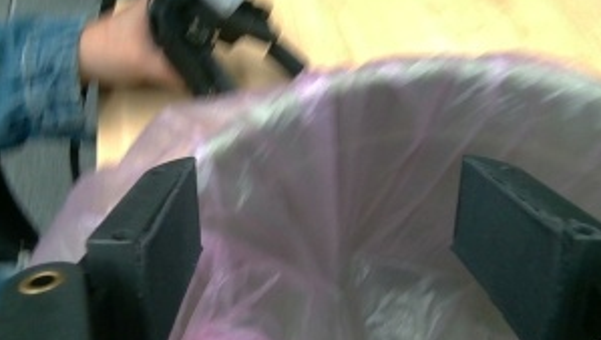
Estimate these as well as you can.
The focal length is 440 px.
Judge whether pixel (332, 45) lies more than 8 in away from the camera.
yes
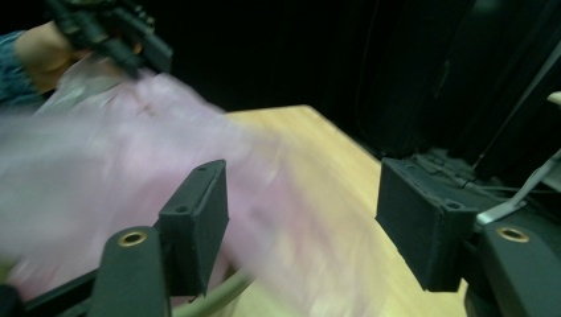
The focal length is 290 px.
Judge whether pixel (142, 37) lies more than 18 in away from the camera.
no
